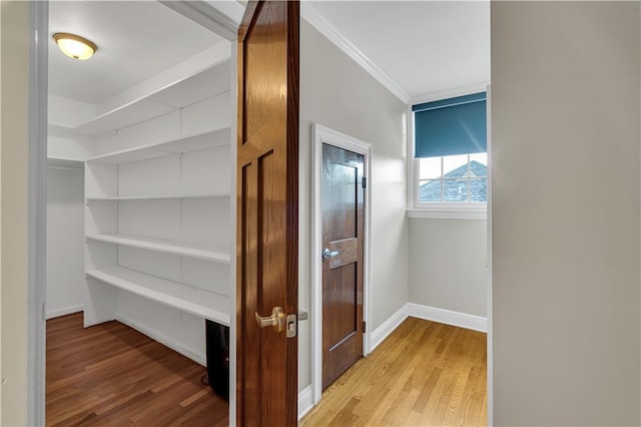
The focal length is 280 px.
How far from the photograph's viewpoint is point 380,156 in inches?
107

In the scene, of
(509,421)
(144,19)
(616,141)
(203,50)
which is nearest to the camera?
(616,141)

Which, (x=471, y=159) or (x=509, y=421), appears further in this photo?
(x=471, y=159)

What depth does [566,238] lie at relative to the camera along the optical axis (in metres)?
0.90

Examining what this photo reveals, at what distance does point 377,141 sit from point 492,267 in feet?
6.07

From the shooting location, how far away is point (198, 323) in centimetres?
238

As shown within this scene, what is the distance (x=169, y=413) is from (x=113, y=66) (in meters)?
2.80

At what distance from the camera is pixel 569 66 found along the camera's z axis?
0.89 m

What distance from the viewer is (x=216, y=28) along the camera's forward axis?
132 centimetres

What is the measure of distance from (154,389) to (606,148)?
2.77 metres

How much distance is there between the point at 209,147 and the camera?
7.56 ft

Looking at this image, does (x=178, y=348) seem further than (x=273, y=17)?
Yes

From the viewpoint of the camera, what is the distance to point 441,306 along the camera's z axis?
3.17 m

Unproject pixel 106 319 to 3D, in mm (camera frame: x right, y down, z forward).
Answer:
(-2422, 1197, 3201)

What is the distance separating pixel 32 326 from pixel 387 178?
265 cm

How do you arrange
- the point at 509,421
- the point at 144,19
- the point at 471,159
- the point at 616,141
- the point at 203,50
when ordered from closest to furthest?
the point at 616,141, the point at 509,421, the point at 144,19, the point at 203,50, the point at 471,159

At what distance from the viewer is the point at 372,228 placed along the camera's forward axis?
256 cm

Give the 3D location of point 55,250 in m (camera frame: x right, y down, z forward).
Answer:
(-3.12, 0.43, 3.33)

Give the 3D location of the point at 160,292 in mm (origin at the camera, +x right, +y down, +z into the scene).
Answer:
(-1311, 645, 2318)

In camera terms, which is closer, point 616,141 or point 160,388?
point 616,141

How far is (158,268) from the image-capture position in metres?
2.77

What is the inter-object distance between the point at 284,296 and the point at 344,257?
1.48 meters

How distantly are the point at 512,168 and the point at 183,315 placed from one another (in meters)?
2.61
